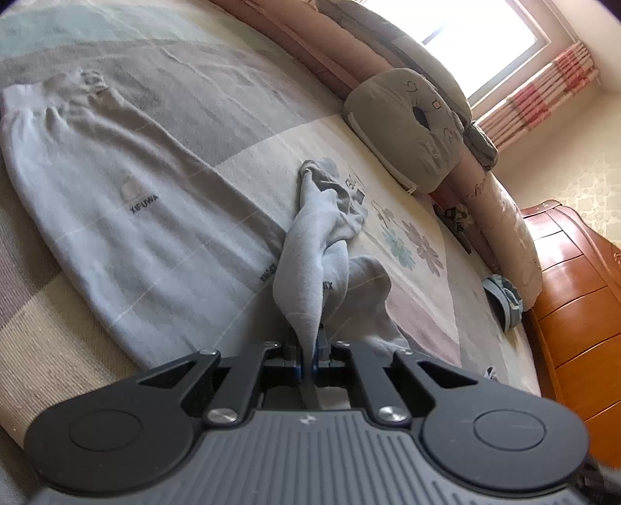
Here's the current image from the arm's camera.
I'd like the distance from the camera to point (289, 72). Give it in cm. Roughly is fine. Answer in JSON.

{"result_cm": 55}

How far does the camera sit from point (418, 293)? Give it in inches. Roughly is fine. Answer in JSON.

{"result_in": 13}

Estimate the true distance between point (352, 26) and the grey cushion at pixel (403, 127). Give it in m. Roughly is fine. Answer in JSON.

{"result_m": 0.47}

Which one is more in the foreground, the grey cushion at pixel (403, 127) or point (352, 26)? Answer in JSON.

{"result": "grey cushion at pixel (403, 127)"}

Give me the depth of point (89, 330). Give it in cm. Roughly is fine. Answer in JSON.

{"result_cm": 9}

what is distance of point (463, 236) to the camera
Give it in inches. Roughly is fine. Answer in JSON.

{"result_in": 29}

